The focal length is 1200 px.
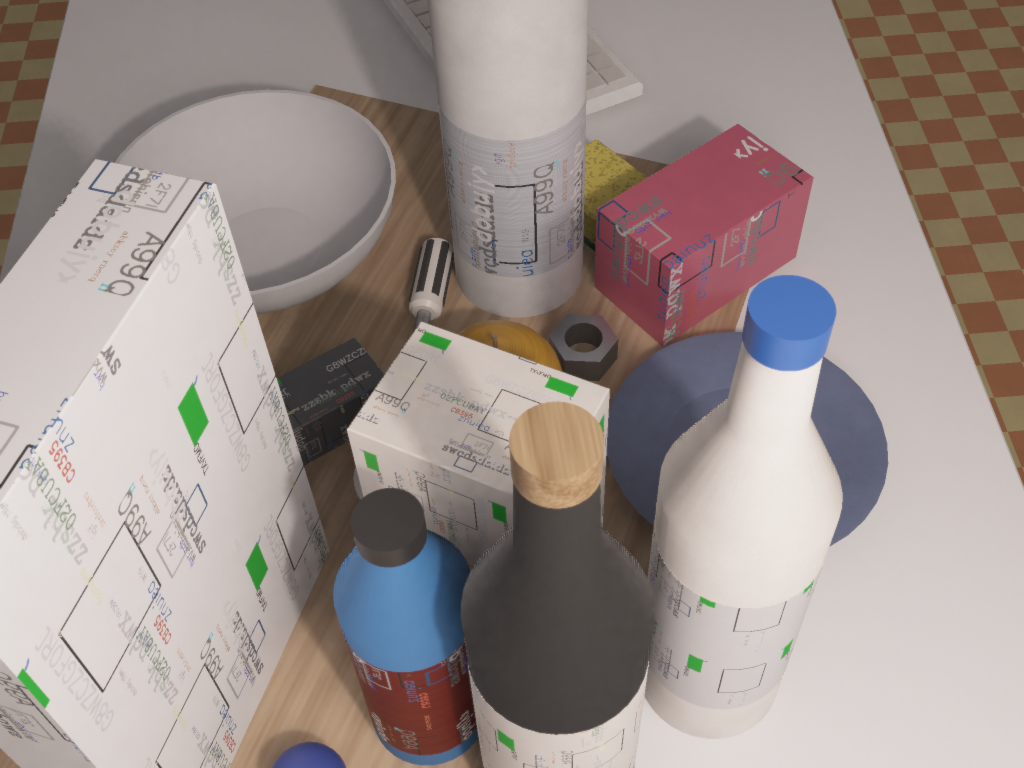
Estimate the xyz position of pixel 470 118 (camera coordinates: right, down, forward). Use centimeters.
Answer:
(-2.3, -15.0, 67.8)

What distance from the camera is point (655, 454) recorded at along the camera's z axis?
0.73m

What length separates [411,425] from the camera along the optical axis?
0.53m

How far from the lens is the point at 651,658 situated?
602 mm

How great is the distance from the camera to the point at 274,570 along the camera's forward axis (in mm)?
623

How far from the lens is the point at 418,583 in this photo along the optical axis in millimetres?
500

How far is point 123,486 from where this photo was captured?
0.45 meters

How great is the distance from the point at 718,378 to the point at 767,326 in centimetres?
35.5

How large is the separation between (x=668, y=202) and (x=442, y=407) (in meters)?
0.28

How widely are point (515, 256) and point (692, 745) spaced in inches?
12.34

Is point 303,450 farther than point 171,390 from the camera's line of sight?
Yes

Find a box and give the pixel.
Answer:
[700, 232]

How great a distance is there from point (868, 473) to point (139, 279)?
446mm

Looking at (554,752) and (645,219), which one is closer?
(554,752)

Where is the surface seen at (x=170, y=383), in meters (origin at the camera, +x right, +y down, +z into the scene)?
(-0.134, 0.000, 0.471)

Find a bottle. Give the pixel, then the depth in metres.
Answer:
(407, 629), 0.508 metres

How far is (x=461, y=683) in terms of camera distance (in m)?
0.56

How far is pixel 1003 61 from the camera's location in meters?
1.95

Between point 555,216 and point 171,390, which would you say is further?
point 555,216
